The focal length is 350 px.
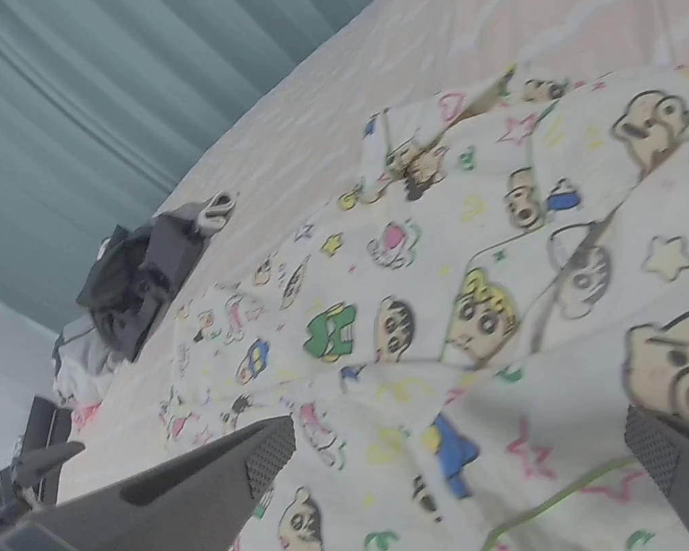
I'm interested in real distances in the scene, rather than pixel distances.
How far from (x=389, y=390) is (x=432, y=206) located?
12.8cm

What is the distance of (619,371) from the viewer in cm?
10.3

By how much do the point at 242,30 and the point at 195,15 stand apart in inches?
7.96

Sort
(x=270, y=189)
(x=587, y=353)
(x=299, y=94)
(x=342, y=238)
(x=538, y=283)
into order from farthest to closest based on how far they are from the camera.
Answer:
(x=299, y=94), (x=270, y=189), (x=342, y=238), (x=538, y=283), (x=587, y=353)

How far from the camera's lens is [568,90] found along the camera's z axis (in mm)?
166

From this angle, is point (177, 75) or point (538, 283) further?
point (177, 75)

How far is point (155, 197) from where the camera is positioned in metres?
1.71

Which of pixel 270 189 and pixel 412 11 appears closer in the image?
pixel 412 11

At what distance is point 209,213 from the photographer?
25.24 inches

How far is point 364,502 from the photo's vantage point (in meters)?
0.17

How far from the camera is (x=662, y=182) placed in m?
0.12

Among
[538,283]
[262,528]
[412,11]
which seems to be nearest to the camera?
[538,283]

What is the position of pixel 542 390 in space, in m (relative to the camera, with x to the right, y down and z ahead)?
(0.077, 0.049, 0.125)

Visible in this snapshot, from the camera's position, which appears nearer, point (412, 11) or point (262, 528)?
point (262, 528)

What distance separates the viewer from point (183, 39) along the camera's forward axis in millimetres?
1235

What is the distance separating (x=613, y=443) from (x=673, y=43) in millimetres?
232

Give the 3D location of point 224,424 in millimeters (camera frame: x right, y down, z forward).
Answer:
(-111, 131, 310)

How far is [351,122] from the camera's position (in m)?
0.44

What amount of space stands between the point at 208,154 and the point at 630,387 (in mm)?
1478

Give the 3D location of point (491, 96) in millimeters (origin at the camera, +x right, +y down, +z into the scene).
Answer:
(94, -122, 205)

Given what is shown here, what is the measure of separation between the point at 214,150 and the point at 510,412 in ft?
4.50

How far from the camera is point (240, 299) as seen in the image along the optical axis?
1.272ft

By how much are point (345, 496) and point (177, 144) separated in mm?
1708
